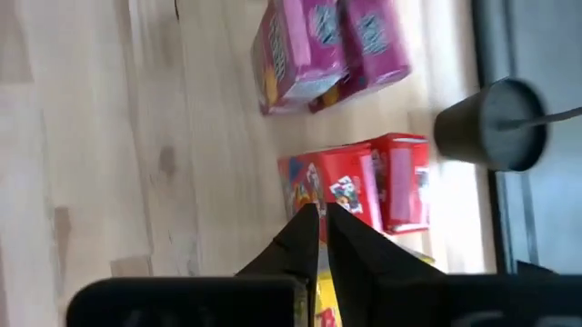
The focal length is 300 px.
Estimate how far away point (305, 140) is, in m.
0.328
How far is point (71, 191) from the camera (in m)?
0.298
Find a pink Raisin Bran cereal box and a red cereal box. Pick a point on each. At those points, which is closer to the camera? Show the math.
Pink Raisin Bran cereal box: at (378, 66), depth ~ 15.2 cm
Red cereal box: at (398, 149), depth ~ 21.8 cm
Compare the depths: 15.2 < 21.8
Closer to the camera: pink Raisin Bran cereal box
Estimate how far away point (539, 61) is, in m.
0.484
